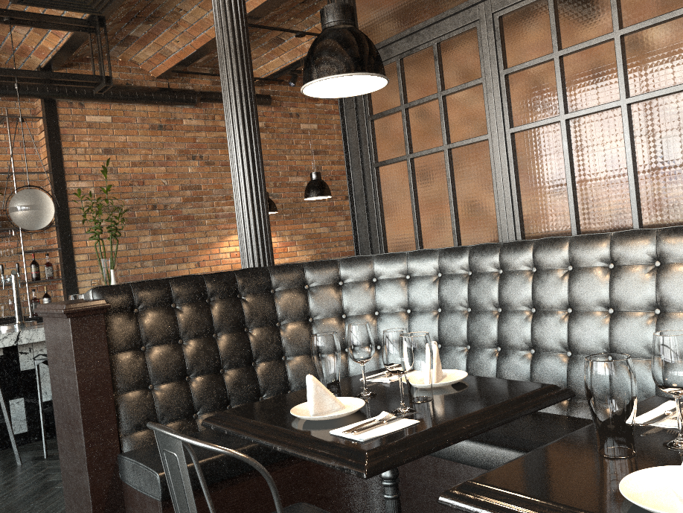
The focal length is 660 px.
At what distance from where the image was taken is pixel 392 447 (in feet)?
5.40

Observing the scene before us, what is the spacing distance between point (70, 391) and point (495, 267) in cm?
192

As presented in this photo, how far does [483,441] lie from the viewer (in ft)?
7.85

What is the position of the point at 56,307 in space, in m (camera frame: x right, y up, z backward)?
(-1.20, -0.21, -2.79)

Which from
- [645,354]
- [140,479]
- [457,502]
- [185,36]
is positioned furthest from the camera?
[185,36]

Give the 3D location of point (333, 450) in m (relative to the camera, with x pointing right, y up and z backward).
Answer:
(-0.02, -0.50, -1.69)

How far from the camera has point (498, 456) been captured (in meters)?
2.32

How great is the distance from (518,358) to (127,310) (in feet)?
5.71

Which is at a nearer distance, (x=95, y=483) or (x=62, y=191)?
(x=95, y=483)

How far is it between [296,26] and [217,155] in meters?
2.00

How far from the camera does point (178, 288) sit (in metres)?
3.14

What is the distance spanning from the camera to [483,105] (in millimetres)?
3532

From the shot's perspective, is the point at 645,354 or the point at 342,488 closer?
the point at 645,354

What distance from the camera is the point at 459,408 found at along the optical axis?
6.29ft

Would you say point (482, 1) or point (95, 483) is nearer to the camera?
point (95, 483)

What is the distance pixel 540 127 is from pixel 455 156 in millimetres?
574

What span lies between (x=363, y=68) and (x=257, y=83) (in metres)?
6.76

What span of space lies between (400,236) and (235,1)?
172cm

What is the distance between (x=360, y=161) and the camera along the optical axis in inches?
170

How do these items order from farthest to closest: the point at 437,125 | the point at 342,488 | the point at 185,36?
the point at 185,36 > the point at 437,125 > the point at 342,488

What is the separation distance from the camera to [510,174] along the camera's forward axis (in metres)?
3.42

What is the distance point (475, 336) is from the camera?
3.03 meters

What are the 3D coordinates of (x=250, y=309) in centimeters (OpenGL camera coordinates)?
(-46, -27, -333)
